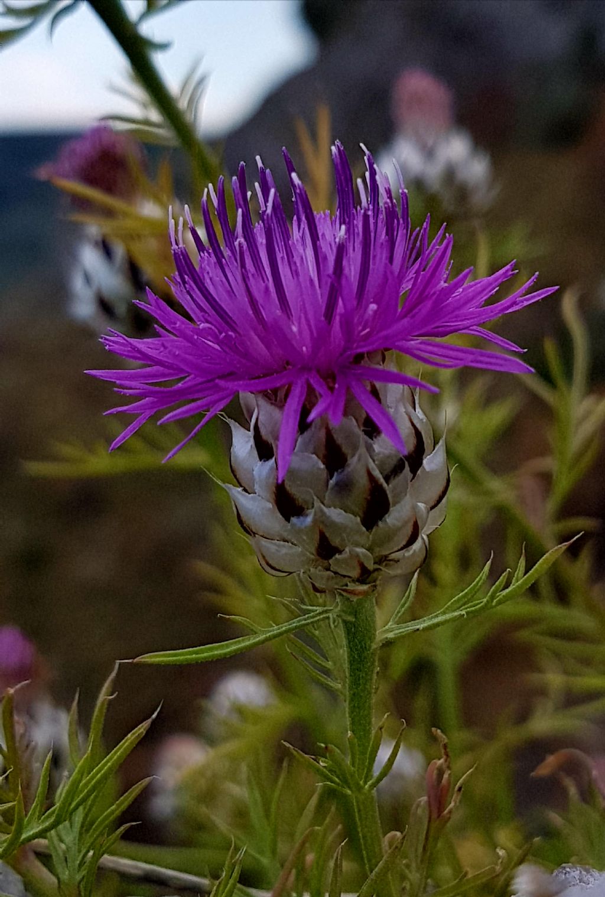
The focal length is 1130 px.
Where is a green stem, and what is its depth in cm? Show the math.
Pixel: (362, 715)
Opposite edges: (356, 599), (370, 871)
Size in the image = sqrt((370 - 356)^2 + (871 - 599)^2) = 272 px
Actual size ≈ 2.6 cm
Distance from the camera = focal length * actual size / size in the image = 1130 * 2.6 / 272 = 10.8 cm
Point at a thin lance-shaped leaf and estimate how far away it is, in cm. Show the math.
Pixel: (233, 643)
Opposite edges: (134, 661), (331, 615)
Size in the image = sqrt((331 - 134)^2 + (661 - 615)^2) = 202 px
Actual size ≈ 1.7 cm
Distance from the camera = focal length * actual size / size in the image = 1130 * 1.7 / 202 = 9.5 cm
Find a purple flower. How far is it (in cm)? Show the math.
Pixel: (309, 309)
Opposite edges: (93, 373), (513, 266)
Size in the image = sqrt((513 - 93)^2 + (373 - 266)^2) = 433 px
Actual size ≈ 3.9 cm
Distance from the camera = focal length * actual size / size in the image = 1130 * 3.9 / 433 = 10.2 cm
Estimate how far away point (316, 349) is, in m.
0.100
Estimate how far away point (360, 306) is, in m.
0.100
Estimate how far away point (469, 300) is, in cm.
10.4
